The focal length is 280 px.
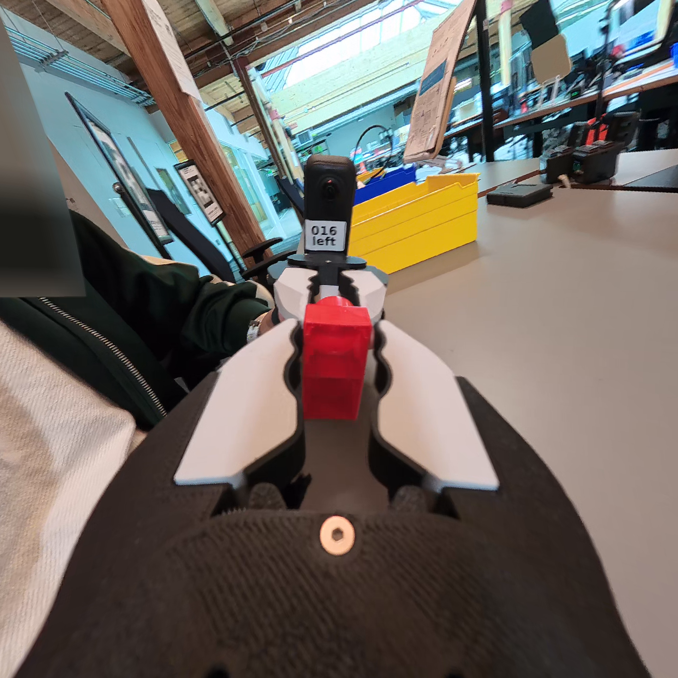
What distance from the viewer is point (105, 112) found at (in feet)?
12.28

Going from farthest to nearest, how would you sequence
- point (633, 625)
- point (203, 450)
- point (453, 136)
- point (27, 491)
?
point (453, 136)
point (27, 491)
point (633, 625)
point (203, 450)

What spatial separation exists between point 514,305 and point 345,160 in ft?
0.74

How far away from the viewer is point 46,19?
3.03 meters

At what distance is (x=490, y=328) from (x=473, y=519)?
0.878 ft

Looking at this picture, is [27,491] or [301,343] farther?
[27,491]

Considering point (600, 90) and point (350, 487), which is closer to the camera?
point (350, 487)

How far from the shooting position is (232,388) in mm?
88

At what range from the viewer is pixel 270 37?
4.50m

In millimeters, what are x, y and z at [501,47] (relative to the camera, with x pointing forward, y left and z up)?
(4891, -2796, 5006)

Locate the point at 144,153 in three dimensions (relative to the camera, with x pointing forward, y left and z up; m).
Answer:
(4.329, 2.958, 2.824)

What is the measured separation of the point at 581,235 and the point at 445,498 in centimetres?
46.6

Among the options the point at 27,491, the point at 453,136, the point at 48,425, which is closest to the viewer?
the point at 27,491

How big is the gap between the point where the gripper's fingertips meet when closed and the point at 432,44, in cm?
153.8

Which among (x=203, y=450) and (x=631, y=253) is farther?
(x=631, y=253)

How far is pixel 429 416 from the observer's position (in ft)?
0.26

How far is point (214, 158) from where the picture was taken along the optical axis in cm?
160.5

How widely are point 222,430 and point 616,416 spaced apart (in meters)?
0.23

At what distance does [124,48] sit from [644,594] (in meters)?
6.00

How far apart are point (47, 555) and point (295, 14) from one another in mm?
6551

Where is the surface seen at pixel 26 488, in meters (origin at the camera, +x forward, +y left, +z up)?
(0.192, 0.211, -0.101)

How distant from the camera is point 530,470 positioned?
0.218 feet

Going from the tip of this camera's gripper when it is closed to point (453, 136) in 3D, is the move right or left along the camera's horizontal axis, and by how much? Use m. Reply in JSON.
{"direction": "right", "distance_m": 1.436}

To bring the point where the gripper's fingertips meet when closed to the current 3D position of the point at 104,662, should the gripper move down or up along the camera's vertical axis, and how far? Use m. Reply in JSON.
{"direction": "down", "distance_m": 0.050}

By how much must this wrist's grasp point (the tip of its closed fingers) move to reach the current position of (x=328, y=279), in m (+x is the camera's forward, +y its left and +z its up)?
(0.103, 0.008, 0.045)

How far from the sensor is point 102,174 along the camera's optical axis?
3.39m

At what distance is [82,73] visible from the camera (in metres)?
3.41
